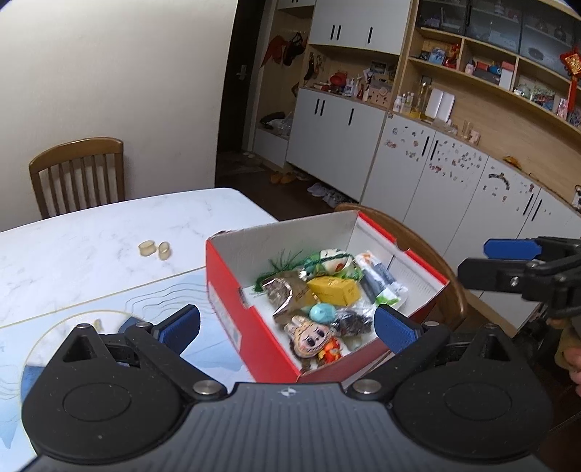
Comparing pixel (393,131) and pixel (321,310), the smaller distance from the camera belongs to pixel (321,310).
Comparing pixel (176,174) and pixel (264,202), the smaller distance from the camera belongs to pixel (176,174).
Comparing pixel (443,109) and pixel (258,166), the smaller distance from the camera belongs to pixel (443,109).
From pixel (264,202) to pixel (258,166) it is 0.8 metres.
Pixel (150,168) is at a depth of 1.2 metres.
Measured point to point, pixel (321,310) and pixel (393,131) are 1.8 metres apart.
